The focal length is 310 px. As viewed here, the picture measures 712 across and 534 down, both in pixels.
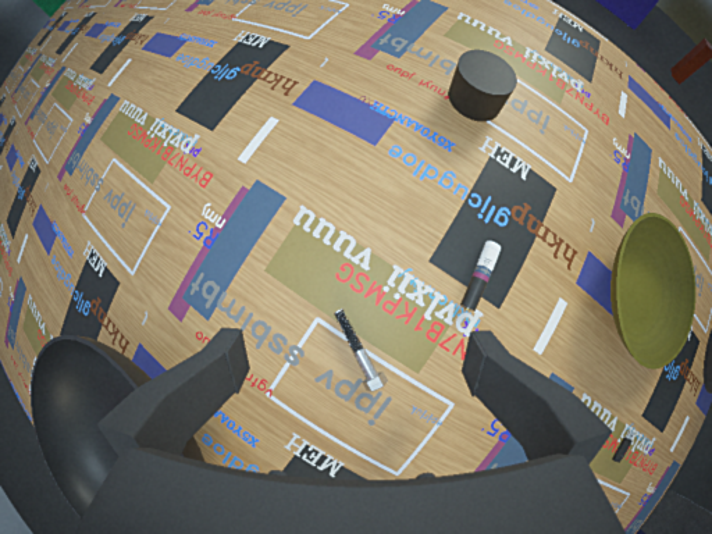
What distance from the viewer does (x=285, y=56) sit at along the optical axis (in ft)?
0.694

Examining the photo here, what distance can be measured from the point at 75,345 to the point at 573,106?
0.447 m

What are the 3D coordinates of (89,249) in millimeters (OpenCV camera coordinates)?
(-243, -16, 204)

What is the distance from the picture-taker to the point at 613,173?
18.5cm

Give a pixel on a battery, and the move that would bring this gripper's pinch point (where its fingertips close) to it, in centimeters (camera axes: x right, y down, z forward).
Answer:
(480, 276), offset (7.5, -3.5, 3.5)

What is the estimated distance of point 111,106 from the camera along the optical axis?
222mm

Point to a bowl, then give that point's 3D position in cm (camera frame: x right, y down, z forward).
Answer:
[75, 410], at (-25.2, 12.9, 17.0)

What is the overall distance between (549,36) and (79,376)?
21.31 inches

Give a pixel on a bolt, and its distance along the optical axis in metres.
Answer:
(360,355), 0.173 metres

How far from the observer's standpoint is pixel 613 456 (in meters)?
0.157

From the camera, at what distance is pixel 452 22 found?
0.208m

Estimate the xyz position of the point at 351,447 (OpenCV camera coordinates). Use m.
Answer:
(-0.003, 0.118, 0.176)

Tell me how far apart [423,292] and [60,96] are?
535 millimetres

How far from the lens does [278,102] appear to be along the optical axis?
206 mm

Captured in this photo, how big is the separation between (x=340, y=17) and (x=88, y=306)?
0.348 m

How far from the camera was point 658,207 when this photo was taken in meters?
0.179

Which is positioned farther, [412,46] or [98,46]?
[98,46]

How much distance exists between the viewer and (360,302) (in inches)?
7.33

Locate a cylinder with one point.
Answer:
(481, 85)

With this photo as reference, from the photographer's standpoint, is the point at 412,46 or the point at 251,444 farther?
the point at 412,46

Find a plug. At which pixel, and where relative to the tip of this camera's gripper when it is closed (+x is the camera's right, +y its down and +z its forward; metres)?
[623,447], offset (0.227, 0.112, 0.016)

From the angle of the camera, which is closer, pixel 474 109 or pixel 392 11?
pixel 474 109
